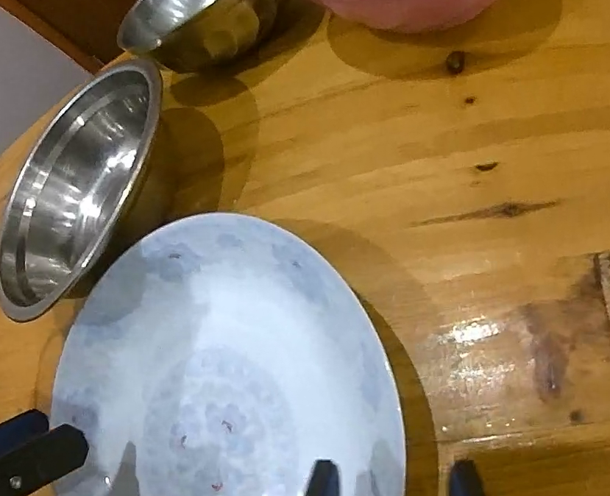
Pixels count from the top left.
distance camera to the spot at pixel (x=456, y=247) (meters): 0.159
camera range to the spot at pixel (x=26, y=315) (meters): 0.197
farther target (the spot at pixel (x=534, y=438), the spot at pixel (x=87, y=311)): spot at pixel (x=87, y=311)
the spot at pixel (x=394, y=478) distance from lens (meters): 0.109
